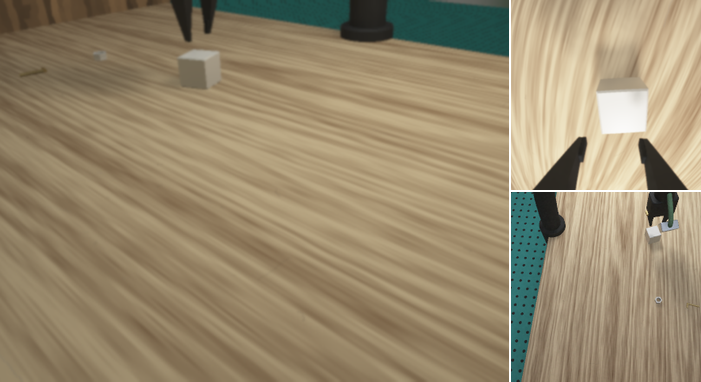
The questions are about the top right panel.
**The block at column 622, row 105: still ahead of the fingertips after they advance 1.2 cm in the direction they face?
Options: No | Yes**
Yes

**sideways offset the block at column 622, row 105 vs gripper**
Right: 0.8 cm

